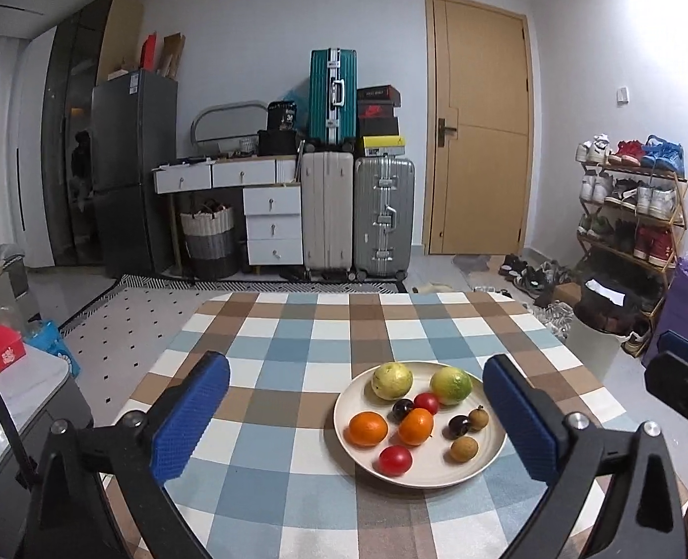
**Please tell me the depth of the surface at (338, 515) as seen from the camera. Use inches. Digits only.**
8.6

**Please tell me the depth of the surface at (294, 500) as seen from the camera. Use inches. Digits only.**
9.2

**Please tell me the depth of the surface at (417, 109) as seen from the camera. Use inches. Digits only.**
76.7

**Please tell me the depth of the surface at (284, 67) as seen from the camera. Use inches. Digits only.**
71.1

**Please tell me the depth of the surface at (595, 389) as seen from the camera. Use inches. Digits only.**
12.9

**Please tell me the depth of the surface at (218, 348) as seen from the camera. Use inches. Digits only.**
18.3

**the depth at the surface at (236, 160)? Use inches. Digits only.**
64.1

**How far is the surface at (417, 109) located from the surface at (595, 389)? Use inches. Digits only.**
85.2

